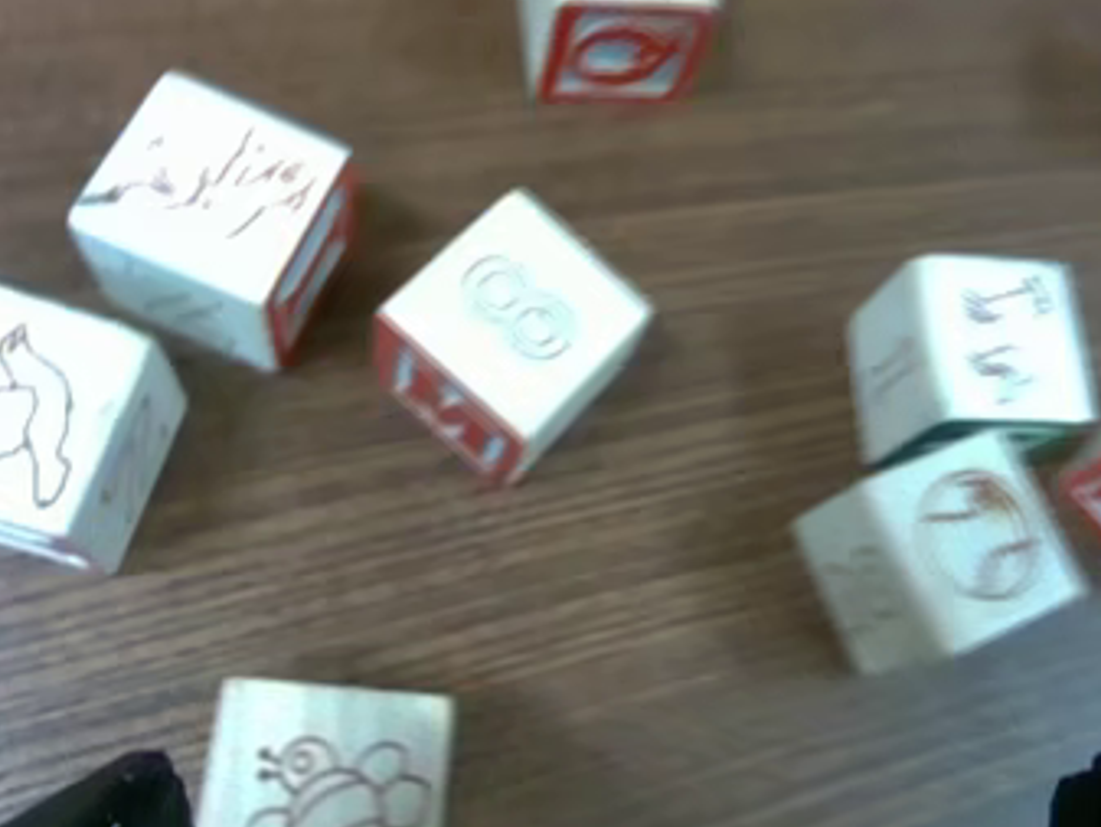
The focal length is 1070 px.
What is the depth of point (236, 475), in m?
0.176
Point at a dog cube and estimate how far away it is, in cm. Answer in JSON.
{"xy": [207, 220], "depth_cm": 15.6}
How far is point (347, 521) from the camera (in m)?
0.179
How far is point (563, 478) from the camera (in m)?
0.190
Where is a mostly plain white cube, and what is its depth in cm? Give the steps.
Location: (936, 550)
Opposite edges: (829, 608), (1047, 503)
Apparent span = √((1047 - 829)² + (608 - 503)²) = 242 px
Real span ≈ 4.1 cm
Depth = focal length × real span / apparent span = 1070 × 4.1 / 242 = 18.1 cm
